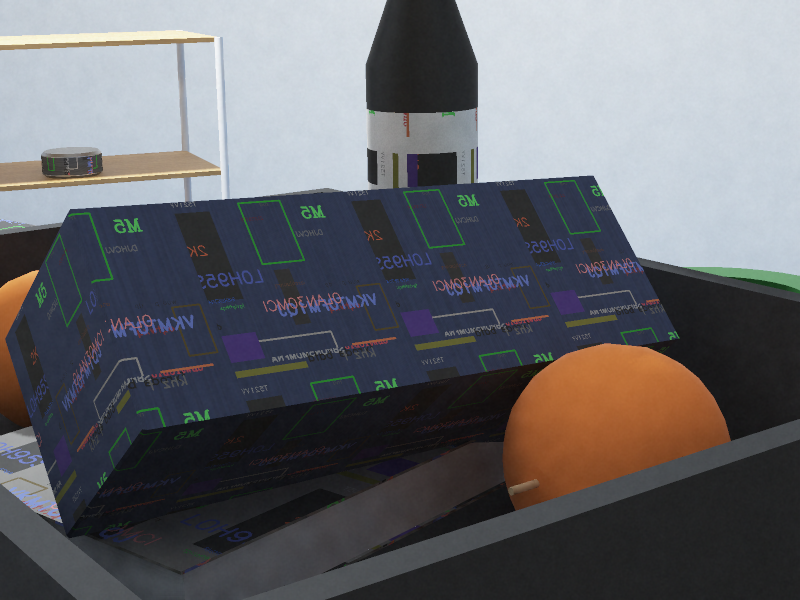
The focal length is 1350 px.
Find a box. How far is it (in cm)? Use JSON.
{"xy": [307, 333], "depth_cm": 39.2}
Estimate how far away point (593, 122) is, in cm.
365.4
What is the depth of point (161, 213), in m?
0.390
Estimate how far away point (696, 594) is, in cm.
32.3
